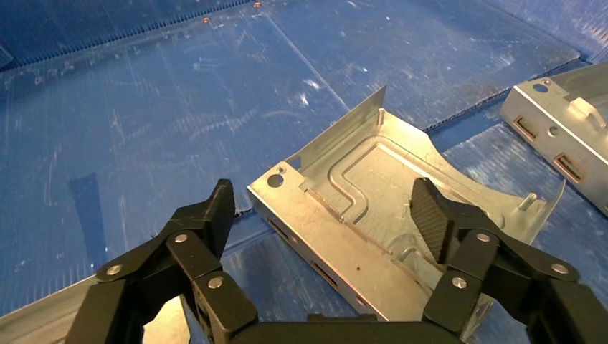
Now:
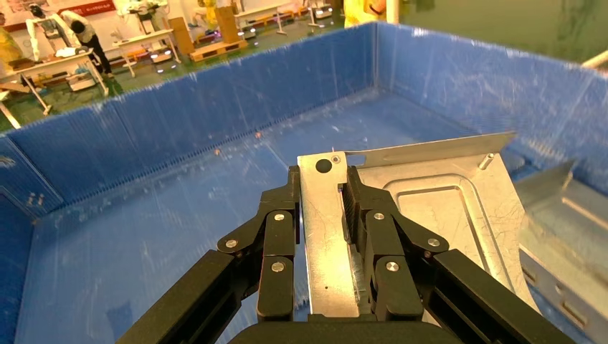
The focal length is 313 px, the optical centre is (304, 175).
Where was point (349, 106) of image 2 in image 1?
out of view
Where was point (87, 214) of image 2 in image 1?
[45, 77]
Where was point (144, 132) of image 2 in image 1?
out of view
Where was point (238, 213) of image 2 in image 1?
[228, 87]
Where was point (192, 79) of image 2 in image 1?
out of view
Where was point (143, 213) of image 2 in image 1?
[113, 81]
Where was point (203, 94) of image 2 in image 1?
out of view
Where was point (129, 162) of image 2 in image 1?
[94, 18]
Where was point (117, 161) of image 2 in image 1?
[79, 15]
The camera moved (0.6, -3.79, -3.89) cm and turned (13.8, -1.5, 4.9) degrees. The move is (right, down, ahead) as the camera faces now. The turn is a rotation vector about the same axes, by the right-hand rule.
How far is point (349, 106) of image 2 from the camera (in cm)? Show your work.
Same point in image 1: out of view, so can't triangulate
Depth ≈ 40.3 cm
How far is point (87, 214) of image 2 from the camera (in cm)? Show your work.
Same point in image 1: (45, 77)
Lens distortion: small
Without the rotation = (45, 77) rotated by (-13.8, 1.5, -4.9) degrees = (63, 177)
Parallax in y = 177 - 214 = -37 px
Pixels from centre = 177 - 175 = 2 px
Depth = (focal length · move down - pixels from centre · move ahead) / parallax = (313 · (-3.79) - 2 · (-3.89)) / (-37) = (-1186.27 - (-7.78)) / (-37) = -1178.49 / (-37) = 31.9 cm
